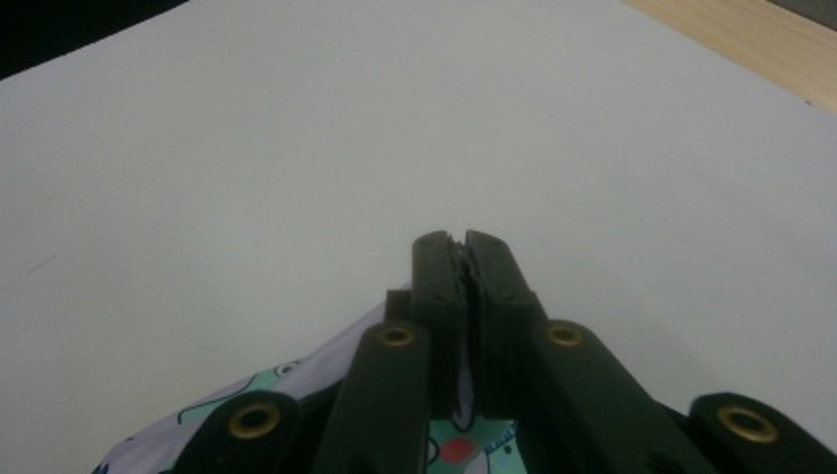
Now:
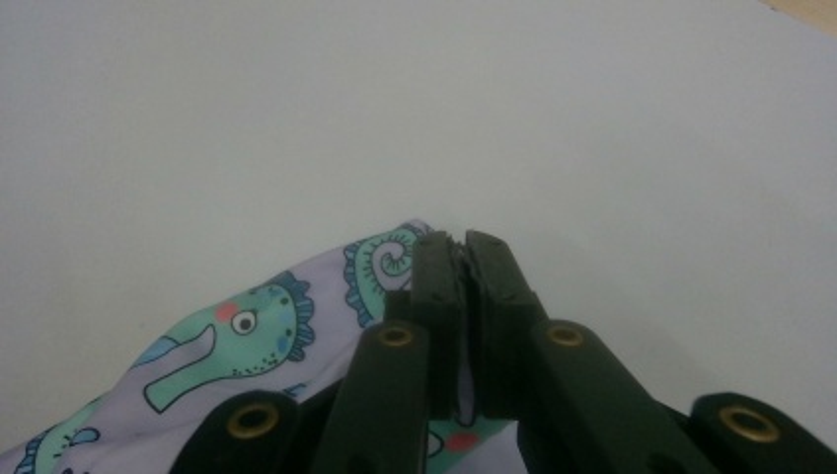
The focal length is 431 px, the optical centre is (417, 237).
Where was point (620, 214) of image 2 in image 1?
[658, 317]
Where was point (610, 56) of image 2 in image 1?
[646, 149]
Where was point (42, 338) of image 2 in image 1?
[94, 411]
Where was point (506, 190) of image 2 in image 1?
[544, 286]
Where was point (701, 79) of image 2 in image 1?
[736, 179]
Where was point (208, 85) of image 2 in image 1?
[254, 158]
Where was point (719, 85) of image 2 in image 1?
[754, 186]
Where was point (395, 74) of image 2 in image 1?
[435, 156]
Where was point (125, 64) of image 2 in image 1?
[176, 132]
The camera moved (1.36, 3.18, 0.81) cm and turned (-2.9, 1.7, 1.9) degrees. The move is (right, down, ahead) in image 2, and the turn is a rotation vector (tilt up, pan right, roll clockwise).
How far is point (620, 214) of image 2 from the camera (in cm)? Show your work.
Match in image 1: (658, 317)
Lens distortion: small
With the camera's turn undone = (658, 317) rotated by (2.9, -1.7, -1.9) degrees = (642, 286)
Shift in y = 286 - 214 = 72 px
Pixels from centre = 286 - 237 = 49 px
Depth = (focal length × move down - pixels from centre × move ahead) / shift = (431 × 3.18 - 49 × 0.81) / 72 = (1370.58 - 39.69) / 72 = 1330.89 / 72 = 18.5 cm
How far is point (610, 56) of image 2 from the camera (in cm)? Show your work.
Match in image 1: (646, 149)
Lens distortion: small
With the camera's turn undone = (646, 149) rotated by (2.9, -1.7, -1.9) degrees = (629, 120)
Shift in y = 120 - 56 = 64 px
Pixels from centre = 120 - 237 = -117 px
Depth = (focal length × move down - pixels from centre × move ahead) / shift = (431 × 3.18 - (-117) × 0.81) / 64 = (1370.58 - (-94.77)) / 64 = 1465.35 / 64 = 22.9 cm
